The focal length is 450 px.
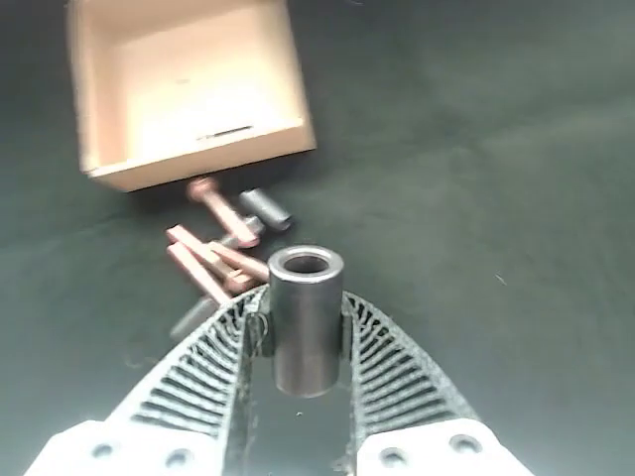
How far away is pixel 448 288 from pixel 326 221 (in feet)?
0.309

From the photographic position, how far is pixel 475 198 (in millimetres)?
307

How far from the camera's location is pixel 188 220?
0.336m

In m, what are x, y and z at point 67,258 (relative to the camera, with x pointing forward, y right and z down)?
(0.344, -0.186, 0.021)

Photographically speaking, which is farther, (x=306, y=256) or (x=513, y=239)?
(x=513, y=239)

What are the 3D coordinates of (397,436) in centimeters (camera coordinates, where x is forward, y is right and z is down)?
(7.7, 1.4, 3.5)

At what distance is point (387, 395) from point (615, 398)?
0.248 metres

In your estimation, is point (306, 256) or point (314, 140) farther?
point (314, 140)

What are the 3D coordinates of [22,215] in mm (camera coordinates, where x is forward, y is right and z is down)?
(360, -231, -12)

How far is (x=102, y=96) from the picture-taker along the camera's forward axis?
0.335m

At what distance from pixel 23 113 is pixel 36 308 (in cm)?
16.8

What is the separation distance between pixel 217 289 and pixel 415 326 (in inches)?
5.45

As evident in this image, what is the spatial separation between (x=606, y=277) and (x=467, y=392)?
112mm

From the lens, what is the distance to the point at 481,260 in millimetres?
298

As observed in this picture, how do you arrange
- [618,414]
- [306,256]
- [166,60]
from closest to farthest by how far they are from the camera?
[306,256]
[618,414]
[166,60]

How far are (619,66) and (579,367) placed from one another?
0.205 meters

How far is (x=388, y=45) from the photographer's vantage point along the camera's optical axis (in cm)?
34.0

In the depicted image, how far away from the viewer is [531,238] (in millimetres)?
296

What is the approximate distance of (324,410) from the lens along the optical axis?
0.296 m

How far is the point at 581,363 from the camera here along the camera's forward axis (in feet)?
0.896

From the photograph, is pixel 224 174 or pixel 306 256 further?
pixel 224 174

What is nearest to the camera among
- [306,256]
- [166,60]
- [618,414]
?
[306,256]

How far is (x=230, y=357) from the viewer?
101 mm
